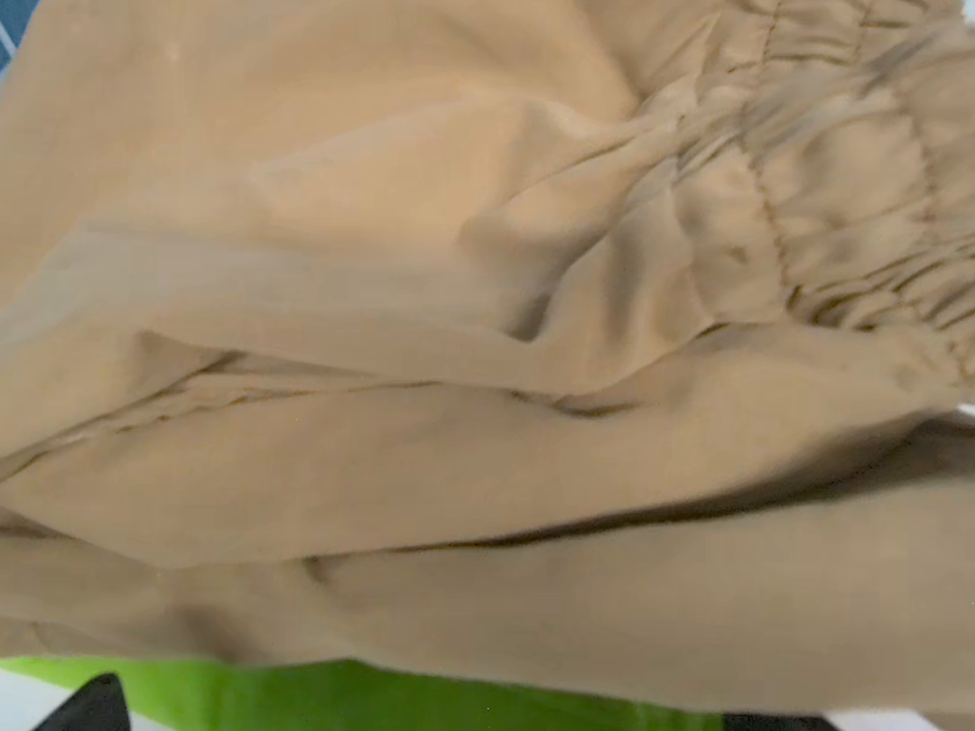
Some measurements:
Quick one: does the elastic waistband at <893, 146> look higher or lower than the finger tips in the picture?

higher

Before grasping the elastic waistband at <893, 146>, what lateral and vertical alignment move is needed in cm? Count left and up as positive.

(-6.3, 7.2)

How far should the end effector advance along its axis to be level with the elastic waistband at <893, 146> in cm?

2.0

